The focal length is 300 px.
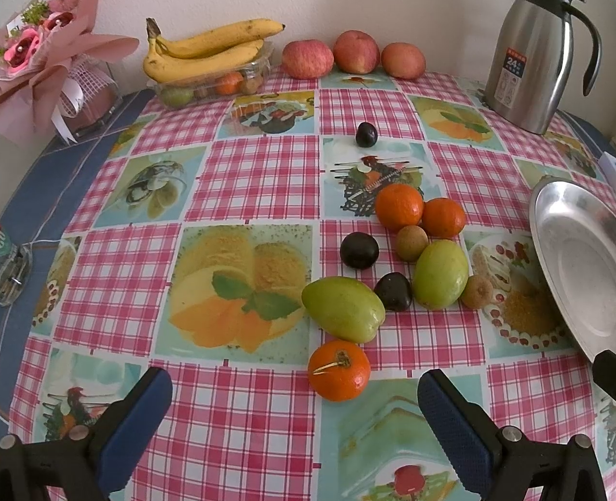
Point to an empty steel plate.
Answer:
(547, 213)

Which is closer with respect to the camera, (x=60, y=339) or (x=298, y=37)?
(x=60, y=339)

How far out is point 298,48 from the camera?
370 millimetres

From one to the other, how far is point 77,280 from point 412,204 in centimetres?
31.3

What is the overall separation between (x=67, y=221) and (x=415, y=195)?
14.96 inches

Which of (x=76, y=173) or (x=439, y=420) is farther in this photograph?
(x=76, y=173)

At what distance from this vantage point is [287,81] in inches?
16.32

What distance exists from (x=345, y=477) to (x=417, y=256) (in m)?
0.162

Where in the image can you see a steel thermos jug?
(533, 51)

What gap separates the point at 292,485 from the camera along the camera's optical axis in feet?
0.444

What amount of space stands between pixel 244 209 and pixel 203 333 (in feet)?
0.380

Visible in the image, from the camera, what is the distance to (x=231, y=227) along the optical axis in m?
0.248

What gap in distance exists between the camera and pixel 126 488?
12.5 cm

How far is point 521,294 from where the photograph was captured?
0.663ft

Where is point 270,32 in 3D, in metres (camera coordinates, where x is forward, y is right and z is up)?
(0.362, -0.051, 0.338)

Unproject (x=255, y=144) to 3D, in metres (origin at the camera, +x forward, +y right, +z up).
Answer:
(0.315, -0.057, 0.121)

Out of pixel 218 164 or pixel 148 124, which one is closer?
pixel 218 164

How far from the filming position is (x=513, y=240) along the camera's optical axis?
9.15 inches

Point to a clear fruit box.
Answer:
(210,87)

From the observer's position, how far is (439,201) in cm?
22.1

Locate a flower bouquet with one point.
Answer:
(41, 53)
